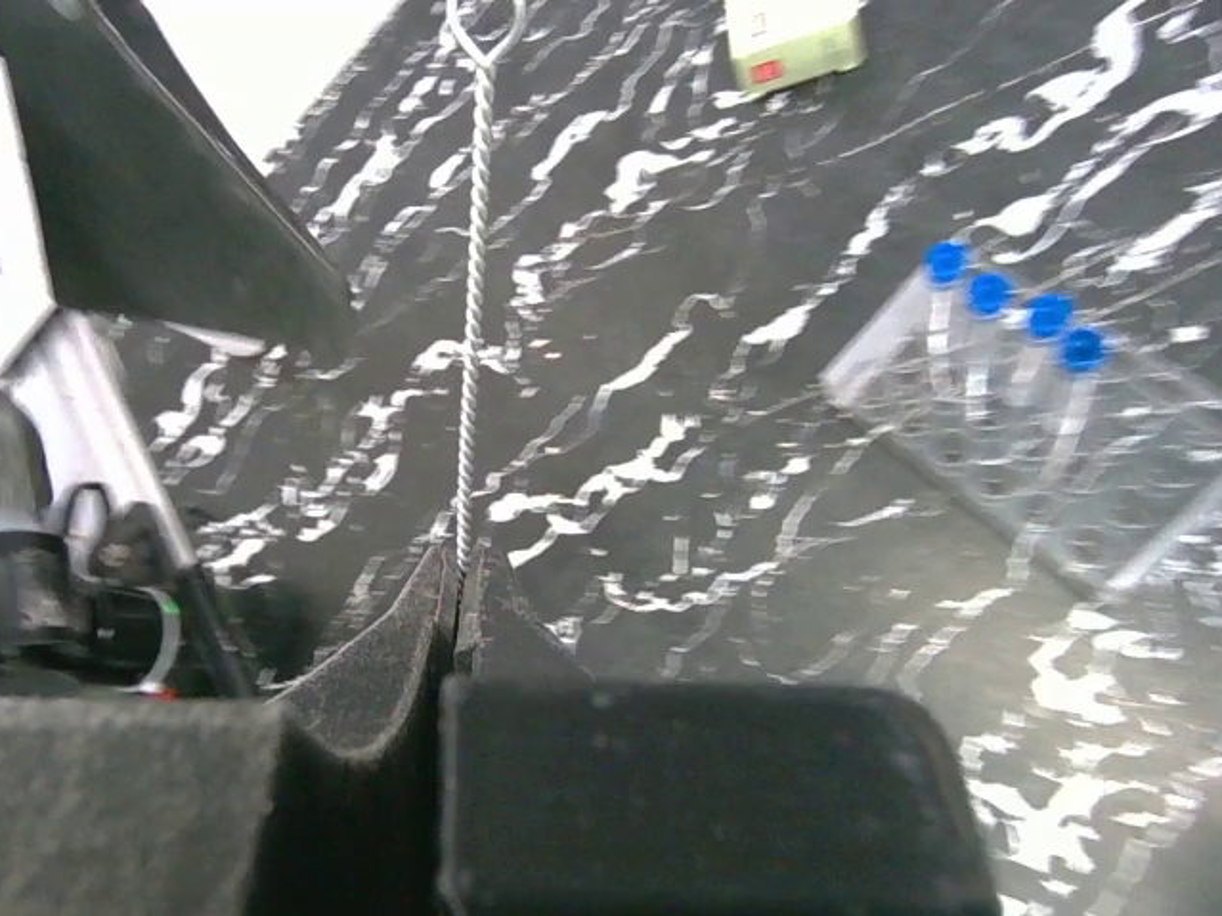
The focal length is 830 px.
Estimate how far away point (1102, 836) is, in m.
0.292
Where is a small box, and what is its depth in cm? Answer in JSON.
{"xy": [796, 43], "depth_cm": 39.3}
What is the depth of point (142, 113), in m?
0.153
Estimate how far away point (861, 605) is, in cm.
34.7
